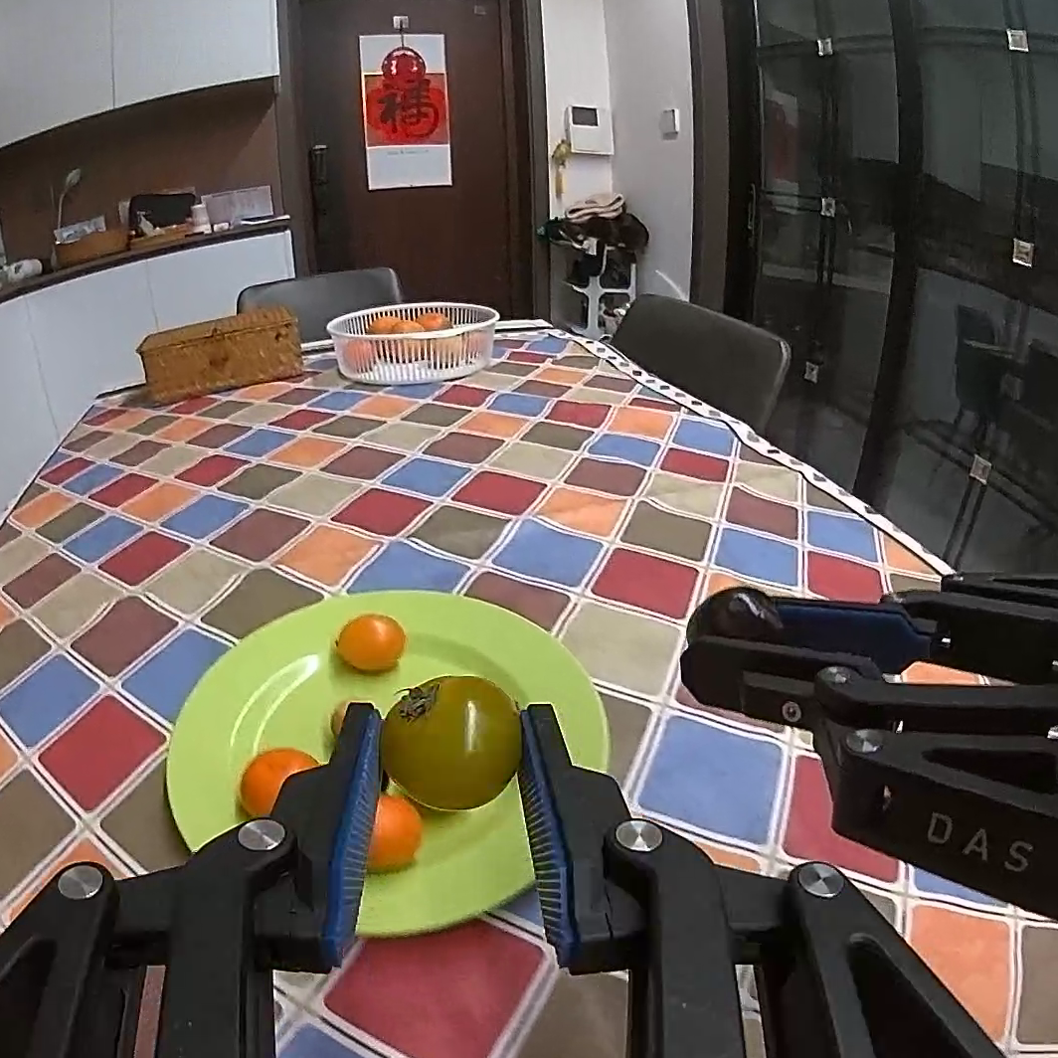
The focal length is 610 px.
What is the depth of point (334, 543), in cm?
47.6
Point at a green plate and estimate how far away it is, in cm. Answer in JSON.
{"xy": [275, 687], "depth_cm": 32.8}
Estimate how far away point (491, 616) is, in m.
0.361
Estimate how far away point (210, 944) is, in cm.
5.3
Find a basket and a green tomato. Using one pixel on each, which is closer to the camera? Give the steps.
Basket: pixel (457, 350), depth ≈ 83.5 cm
Green tomato: pixel (452, 736), depth ≈ 10.6 cm
Compare the depths: 10.6 < 83.5
Answer: green tomato
